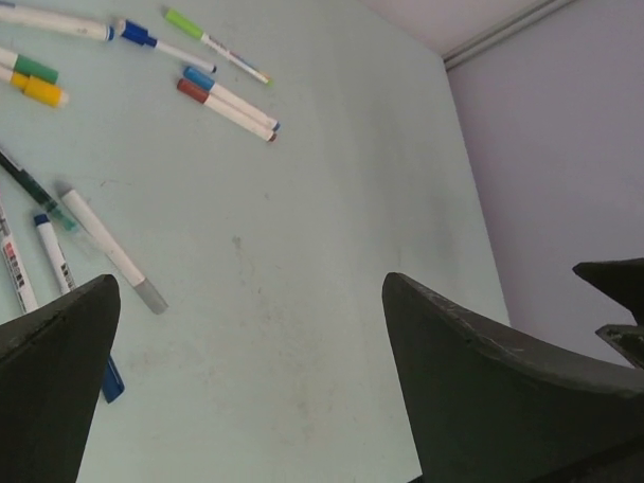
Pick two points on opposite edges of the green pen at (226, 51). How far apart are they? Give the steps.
True size ~ 13.8 cm
Opposite edges: (166, 12), (272, 82)
Size in the image = sqrt((272 - 166)**2 + (82 - 12)**2) = 127 px
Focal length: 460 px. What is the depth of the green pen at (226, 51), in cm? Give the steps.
Distance from the camera = focal length * true size / size in the image = 460 * 13.8 / 127 = 50.0 cm
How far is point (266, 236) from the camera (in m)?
0.468
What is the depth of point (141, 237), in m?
0.375
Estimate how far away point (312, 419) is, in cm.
44.2
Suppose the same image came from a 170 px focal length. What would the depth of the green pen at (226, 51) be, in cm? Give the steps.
Distance from the camera = focal length * true size / size in the image = 170 * 13.8 / 127 = 18.5 cm
